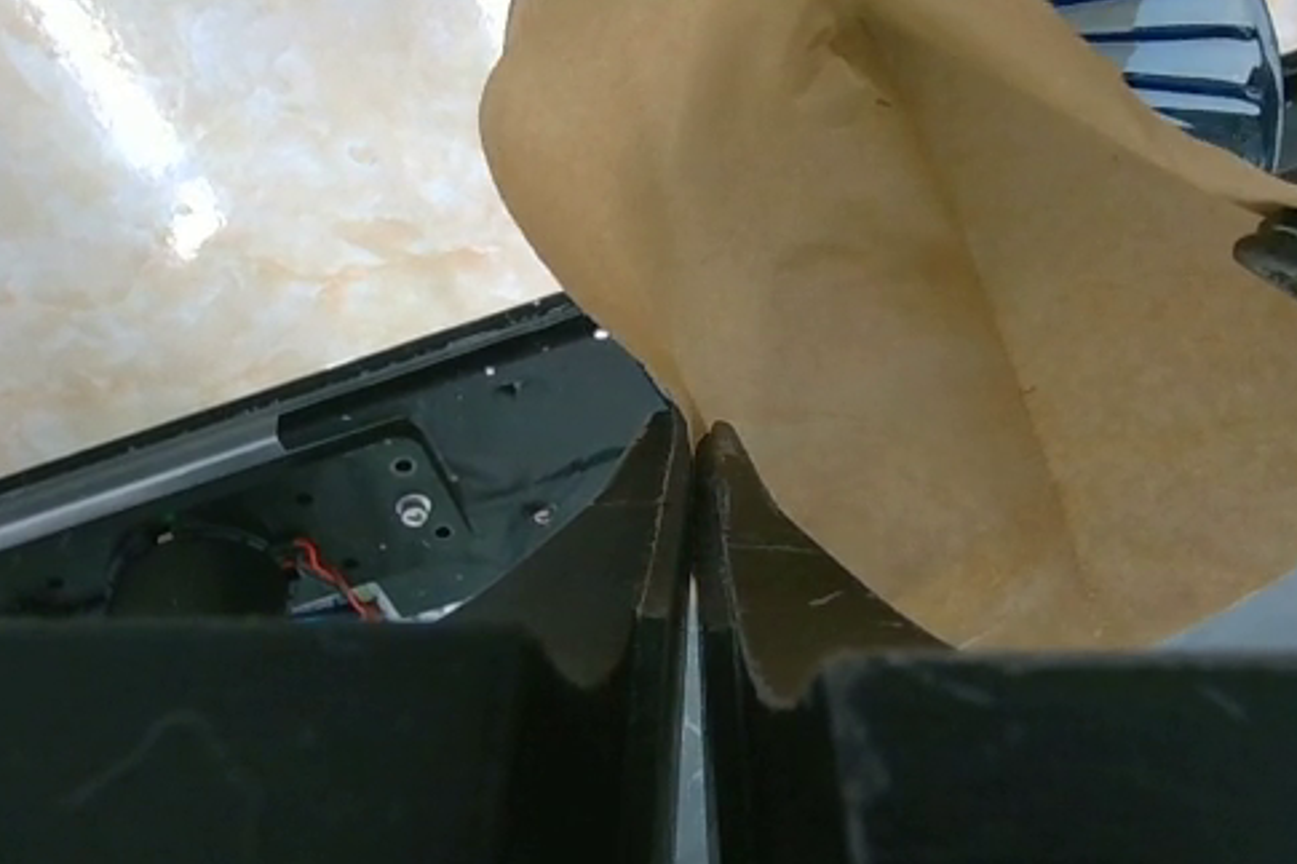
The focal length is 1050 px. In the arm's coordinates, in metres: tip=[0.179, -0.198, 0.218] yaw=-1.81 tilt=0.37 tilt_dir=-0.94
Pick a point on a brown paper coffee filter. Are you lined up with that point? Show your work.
Brown paper coffee filter: pixel (891, 231)
Where the gripper would land: (529, 7)
Gap right in the image: about 0.039 m
Gap up in the image: about 0.017 m (measured parallel to the ground, though from here the point appears below the landing spot)
Image right, in the arm's axes = (cos(yaw), sin(yaw)) = (cos(-1.81), sin(-1.81)) = (-0.237, -0.972)
Image up, in the arm's axes = (-sin(yaw), cos(yaw)) = (0.972, -0.237)
Move = gap right * image right + gap up * image up = 0.039 * (-0.237, -0.972) + 0.017 * (0.972, -0.237) = (0.007, -0.042) m
Goal = tip + move = (0.179, -0.198) + (0.007, -0.042) = (0.186, -0.240) m
Distance to move = sqrt(0.007^2 + (-0.042)^2) = 0.043 m
Lined up (within 0.02 m)? 0.043 >= 0.02, so no
